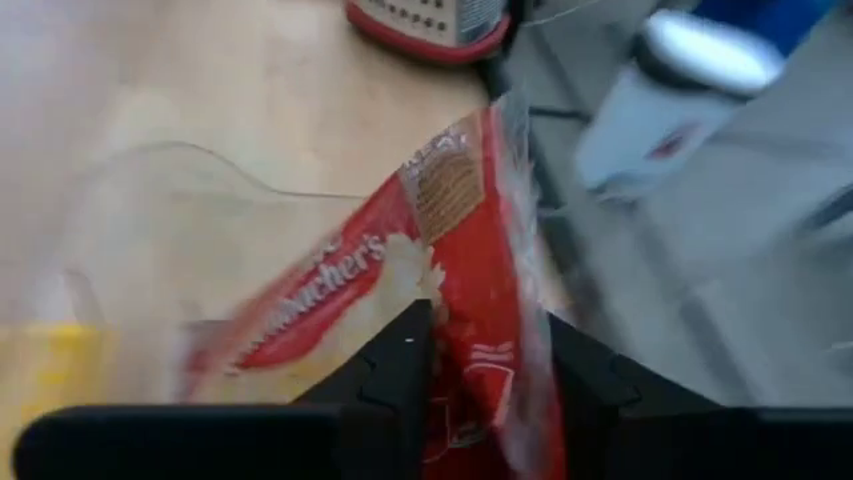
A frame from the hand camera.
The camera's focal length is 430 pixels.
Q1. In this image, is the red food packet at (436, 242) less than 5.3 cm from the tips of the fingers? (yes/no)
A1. Yes

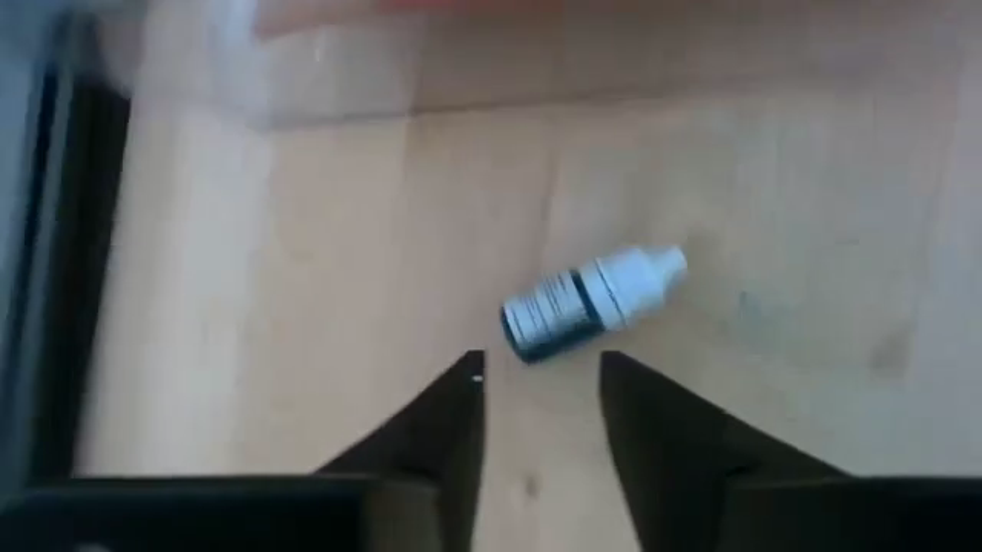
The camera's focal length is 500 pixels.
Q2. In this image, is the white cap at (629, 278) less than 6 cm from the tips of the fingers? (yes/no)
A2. Yes

